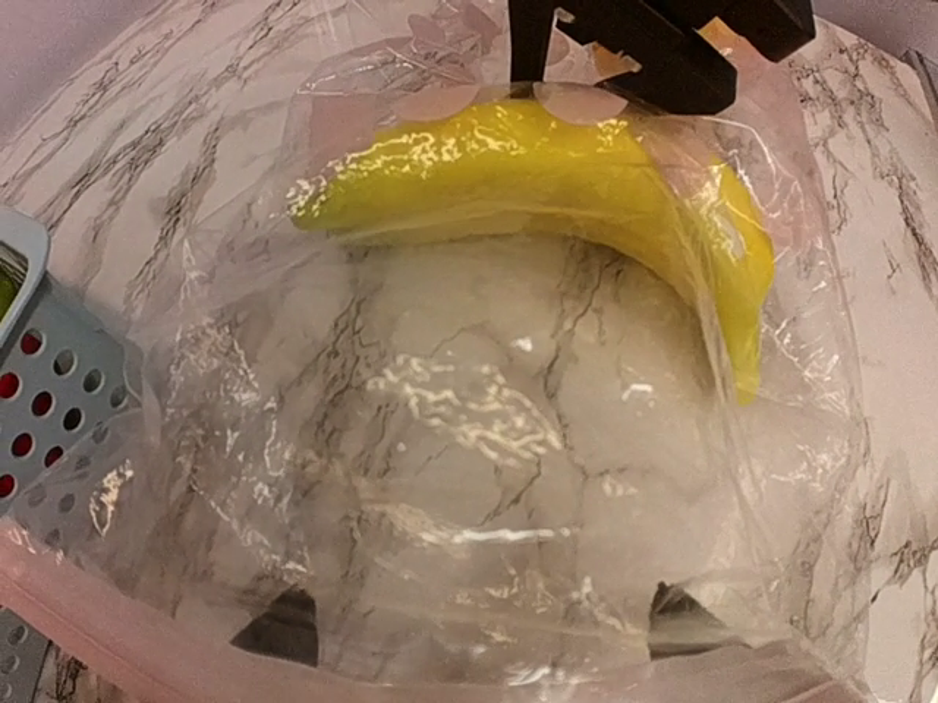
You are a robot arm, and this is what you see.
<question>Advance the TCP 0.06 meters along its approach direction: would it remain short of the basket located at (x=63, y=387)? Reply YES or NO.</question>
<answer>NO.</answer>
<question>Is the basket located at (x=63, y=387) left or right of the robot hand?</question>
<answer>Left.</answer>
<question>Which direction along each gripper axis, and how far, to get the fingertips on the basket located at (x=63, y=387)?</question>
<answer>0.131 meters to the left; 0.031 meters up; 0.040 meters forward.</answer>
